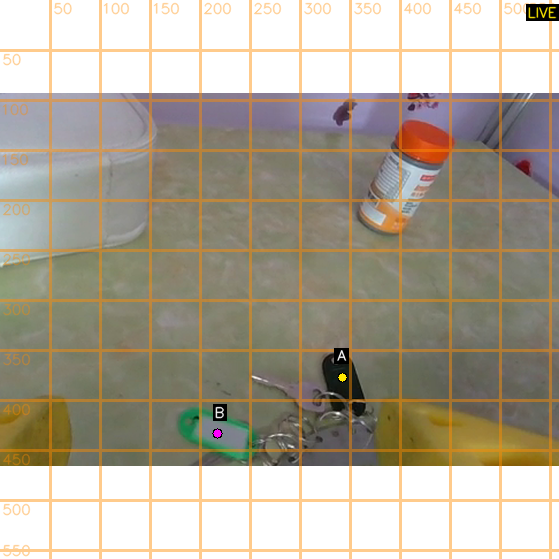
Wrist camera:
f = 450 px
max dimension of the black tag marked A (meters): 0.04
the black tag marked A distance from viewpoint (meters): 0.32
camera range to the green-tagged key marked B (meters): 0.27
